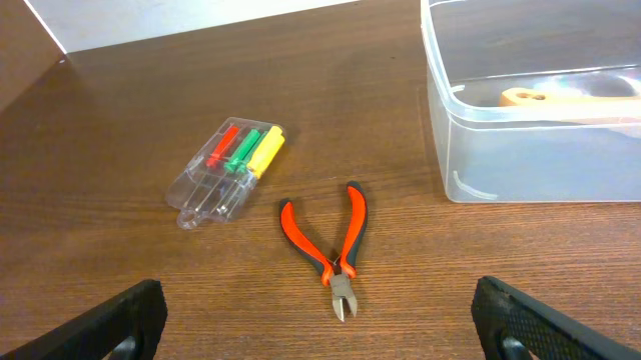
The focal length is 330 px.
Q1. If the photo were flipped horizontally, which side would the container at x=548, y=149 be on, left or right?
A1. left

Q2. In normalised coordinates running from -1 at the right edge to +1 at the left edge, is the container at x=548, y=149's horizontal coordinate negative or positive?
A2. negative

